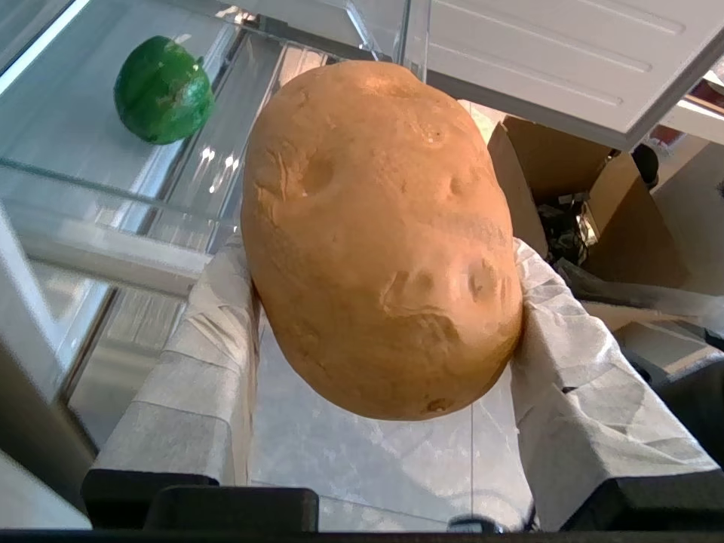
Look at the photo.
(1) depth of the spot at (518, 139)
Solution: Roughly 1.35 m from the viewpoint.
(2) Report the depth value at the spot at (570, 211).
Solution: Approximately 1.48 m.
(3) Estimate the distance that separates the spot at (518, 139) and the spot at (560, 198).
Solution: I get 0.27 m.
